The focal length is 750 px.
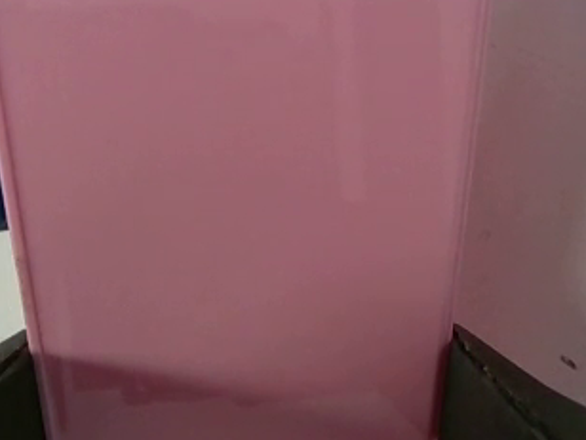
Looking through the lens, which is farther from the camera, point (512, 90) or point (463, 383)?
point (512, 90)

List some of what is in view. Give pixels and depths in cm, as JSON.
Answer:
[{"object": "pink tray", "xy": [229, 73], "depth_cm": 11.0}]

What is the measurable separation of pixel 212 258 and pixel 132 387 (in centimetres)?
2.8

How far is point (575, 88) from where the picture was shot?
162mm

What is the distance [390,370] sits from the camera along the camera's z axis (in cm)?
13.0

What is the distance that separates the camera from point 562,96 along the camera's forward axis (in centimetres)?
16.4

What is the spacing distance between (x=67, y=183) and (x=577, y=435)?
0.08 metres

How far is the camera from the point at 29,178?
4.46 inches

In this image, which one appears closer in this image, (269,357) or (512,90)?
(269,357)

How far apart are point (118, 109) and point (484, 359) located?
0.230ft

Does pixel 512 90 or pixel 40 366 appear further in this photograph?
pixel 512 90

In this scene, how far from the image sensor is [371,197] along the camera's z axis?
0.391ft

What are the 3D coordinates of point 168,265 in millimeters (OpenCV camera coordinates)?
(-20, 7, 119)

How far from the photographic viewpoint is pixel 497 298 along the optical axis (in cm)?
18.2

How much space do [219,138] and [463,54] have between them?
39 millimetres

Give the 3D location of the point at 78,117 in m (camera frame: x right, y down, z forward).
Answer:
(-0.032, -0.015, 0.110)

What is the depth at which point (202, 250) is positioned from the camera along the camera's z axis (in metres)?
0.12

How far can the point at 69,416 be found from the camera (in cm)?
12.7
